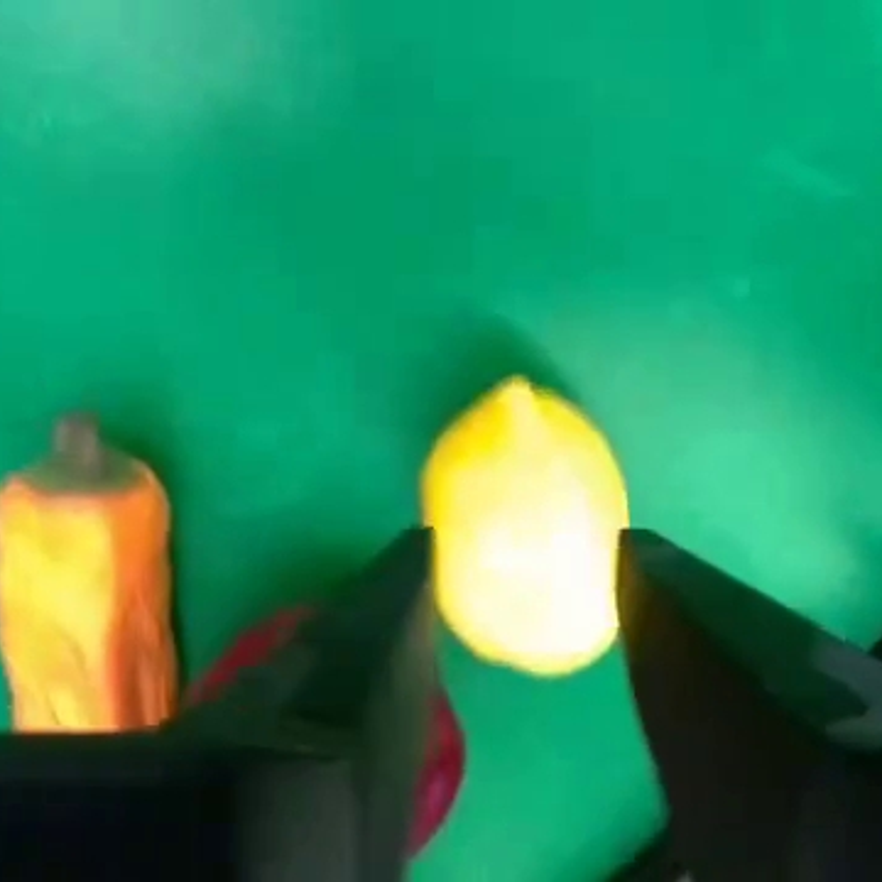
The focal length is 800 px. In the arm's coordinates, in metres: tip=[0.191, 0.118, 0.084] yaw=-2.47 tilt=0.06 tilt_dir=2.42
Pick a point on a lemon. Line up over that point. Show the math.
Lemon: pixel (525, 552)
Where the gripper would land: (516, 407)
Gap right in the image ~ 0.001 m
Gap up in the image ~ -0.025 m
Image right, in the arm's axes = (cos(yaw), sin(yaw)) = (cos(-2.47), sin(-2.47)) = (-0.783, -0.622)
Image up, in the arm's axes = (-sin(yaw), cos(yaw)) = (0.622, -0.783)
Move = gap right * image right + gap up * image up = 0.001 * (-0.783, -0.622) + (-0.025) * (0.622, -0.783) = (-0.016, 0.019) m
New position = tip + move = (0.191, 0.118) + (-0.016, 0.019) = (0.175, 0.137) m
Length of the move = sqrt((-0.016)**2 + 0.019**2) = 0.025 m
Already lined up (within 0.02 m)? 0.025 >= 0.02, so no
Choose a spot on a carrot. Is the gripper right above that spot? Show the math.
Carrot: pixel (77, 601)
Where the gripper would land: (516, 407)
Gap right in the image ~ -0.096 m
Gap up in the image ~ -0.041 m
Image right, in the arm's axes = (cos(yaw), sin(yaw)) = (cos(-2.47), sin(-2.47)) = (-0.783, -0.622)
Image up, in the arm's axes = (-sin(yaw), cos(yaw)) = (0.622, -0.783)
Move = gap right * image right + gap up * image up = -0.096 * (-0.783, -0.622) + (-0.041) * (0.622, -0.783) = (0.050, 0.092) m
New position = tip + move = (0.191, 0.118) + (0.050, 0.092) = (0.241, 0.210) m
Length of the move = sqrt(0.050**2 + 0.092**2) = 0.105 m
Lined up (within 0.02 m)? 0.105 >= 0.02, so no
